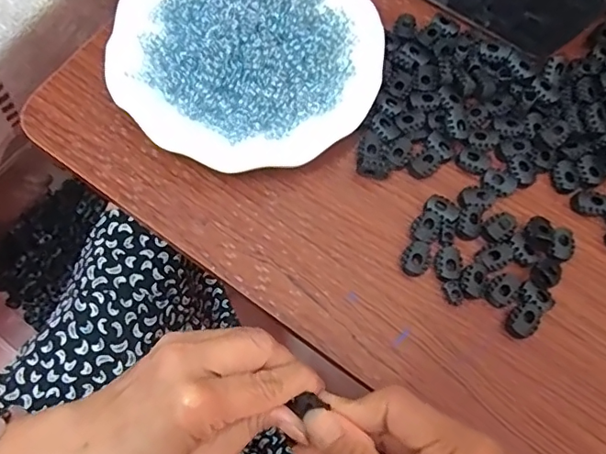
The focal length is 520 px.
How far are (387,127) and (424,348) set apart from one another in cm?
15.2

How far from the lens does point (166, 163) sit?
1.153 feet

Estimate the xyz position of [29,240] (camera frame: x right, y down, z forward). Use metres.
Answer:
(-0.436, 0.022, 0.796)

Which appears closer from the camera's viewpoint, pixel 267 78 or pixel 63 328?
pixel 267 78

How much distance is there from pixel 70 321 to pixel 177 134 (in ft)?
0.626

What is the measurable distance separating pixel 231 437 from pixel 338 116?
0.215m

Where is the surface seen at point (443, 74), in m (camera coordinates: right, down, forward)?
(0.098, -0.108, 0.380)

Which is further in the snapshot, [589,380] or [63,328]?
[63,328]

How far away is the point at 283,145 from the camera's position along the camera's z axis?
34.6cm

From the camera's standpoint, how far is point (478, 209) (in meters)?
0.353

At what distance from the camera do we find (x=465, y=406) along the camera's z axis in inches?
12.44

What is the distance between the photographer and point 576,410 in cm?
32.2

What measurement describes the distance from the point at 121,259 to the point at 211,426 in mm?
234

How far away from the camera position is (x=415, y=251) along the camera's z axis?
33.9 cm

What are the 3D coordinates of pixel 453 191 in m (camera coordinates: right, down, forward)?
(0.102, -0.024, 0.368)

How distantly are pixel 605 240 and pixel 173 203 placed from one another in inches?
11.39

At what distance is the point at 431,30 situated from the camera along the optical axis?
40.0cm

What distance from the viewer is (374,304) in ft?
1.107

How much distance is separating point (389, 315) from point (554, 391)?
0.106 m

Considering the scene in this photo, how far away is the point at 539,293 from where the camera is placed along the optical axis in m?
0.338
